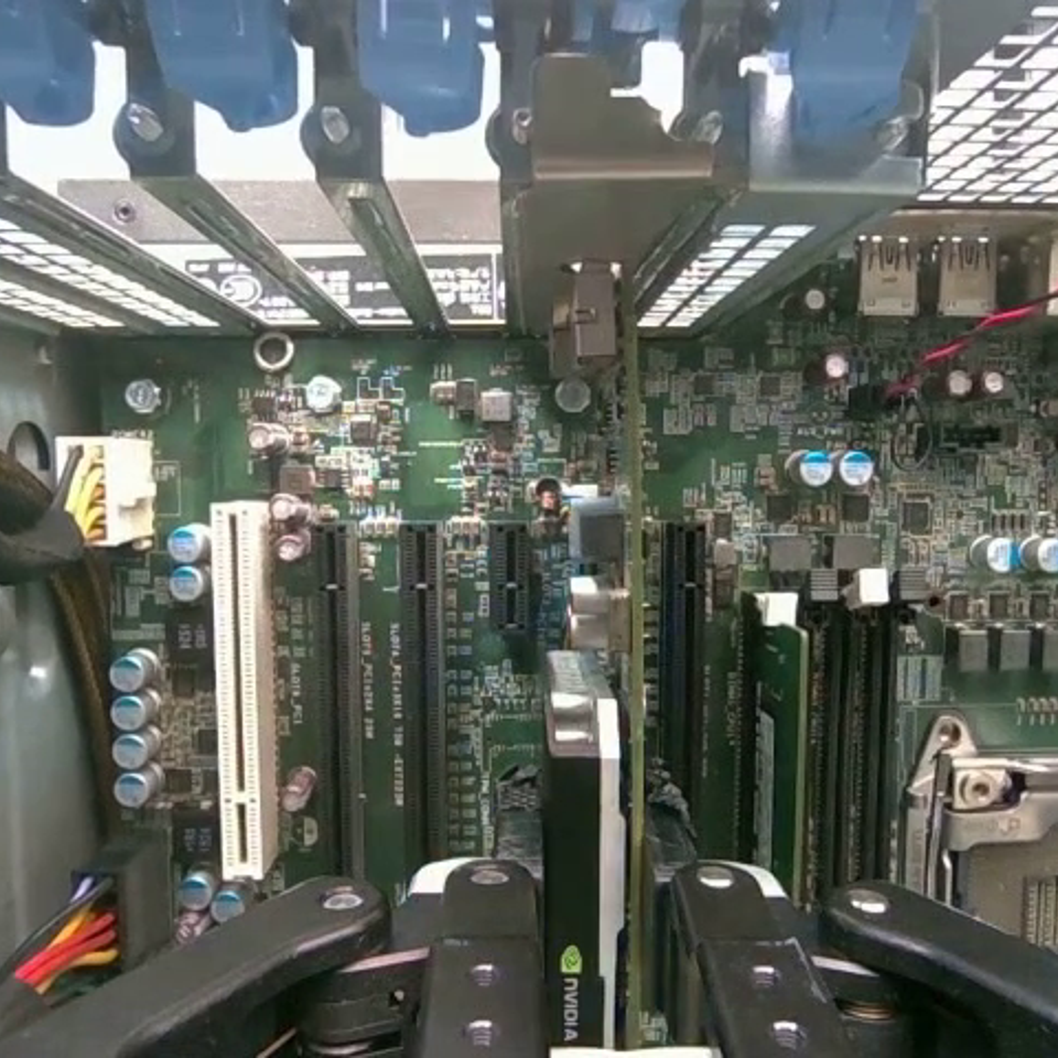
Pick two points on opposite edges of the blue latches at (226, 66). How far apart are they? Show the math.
Actual size ≈ 1.3 cm
Edge pixels: (162, 66), (296, 66)
Size in the image = 296 − 162 = 134 px
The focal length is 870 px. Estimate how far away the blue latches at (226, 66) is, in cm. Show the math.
Depth = focal length × actual size ÷ size in the image = 870 × 1.3 ÷ 134 = 8.4 cm
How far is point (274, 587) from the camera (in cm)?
20.3
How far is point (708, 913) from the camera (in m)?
0.098
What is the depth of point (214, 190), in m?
0.101
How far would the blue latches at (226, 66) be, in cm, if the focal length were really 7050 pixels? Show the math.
Depth = focal length × actual size ÷ size in the image = 7050 × 1.3 ÷ 134 = 68.4 cm
